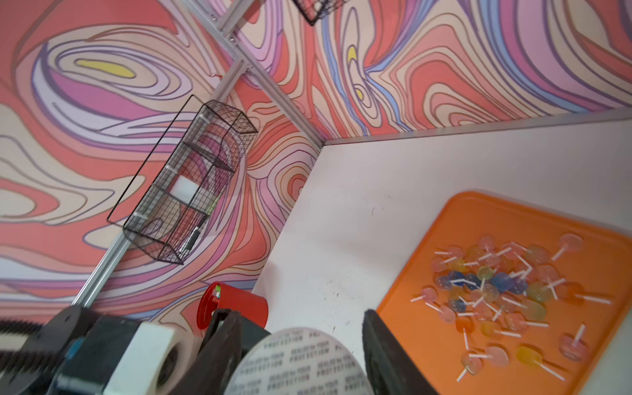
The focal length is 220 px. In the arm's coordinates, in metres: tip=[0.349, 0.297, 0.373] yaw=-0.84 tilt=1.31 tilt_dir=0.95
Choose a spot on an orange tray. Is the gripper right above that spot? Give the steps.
Orange tray: pixel (478, 219)
Where the gripper would land: (306, 323)
Error right in the picture ~ 0.113 m
Error up in the picture ~ 0.214 m
Picture right, in the arm's axes = (cos(yaw), sin(yaw)) = (cos(-0.84), sin(-0.84)) = (0.667, -0.745)
Picture up, in the arm's axes = (-sin(yaw), cos(yaw)) = (0.745, 0.667)
Move = error right * picture right + error up * picture up = 0.113 * (0.667, -0.745) + 0.214 * (0.745, 0.667) = (0.235, 0.059) m
Target = tip + move = (0.349, 0.297) + (0.235, 0.059) = (0.584, 0.356) m
Distance to move = sqrt(0.235**2 + 0.059**2) = 0.242 m
Lined up (within 0.02 m)? 0.242 >= 0.02, so no
